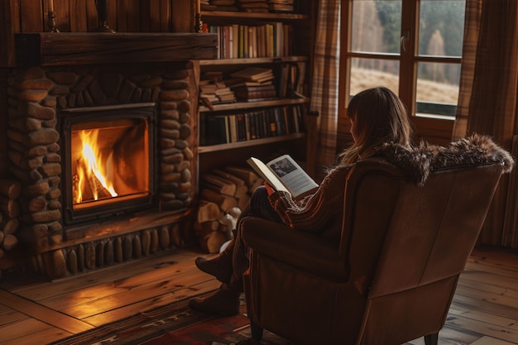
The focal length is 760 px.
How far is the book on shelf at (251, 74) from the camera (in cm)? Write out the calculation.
Opposite edges: (231, 74), (273, 74)
Actual span ≈ 29.2 cm
Span in pixels = 273 − 231 = 42 px
Distance = focal length × actual span / span in pixels = 760 × 29.2 / 42 = 528.4 cm
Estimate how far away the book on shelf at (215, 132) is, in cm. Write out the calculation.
Opposite edges: (200, 130), (229, 130)
Actual span ≈ 19.2 cm
Span in pixels = 229 − 200 = 29 px
Distance = focal length × actual span / span in pixels = 760 × 19.2 / 29 = 503.2 cm
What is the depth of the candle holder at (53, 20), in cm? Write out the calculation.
Opposite edges: (53, 11), (53, 32)
Actual span ≈ 10.7 cm
Span in pixels = 32 − 11 = 21 px
Distance = focal length × actual span / span in pixels = 760 × 10.7 / 21 = 387.2 cm
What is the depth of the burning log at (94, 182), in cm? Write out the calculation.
Opposite edges: (80, 158), (80, 202)
Actual span ≈ 26.0 cm
Span in pixels = 202 − 158 = 44 px
Distance = focal length × actual span / span in pixels = 760 × 26.0 / 44 = 449.1 cm
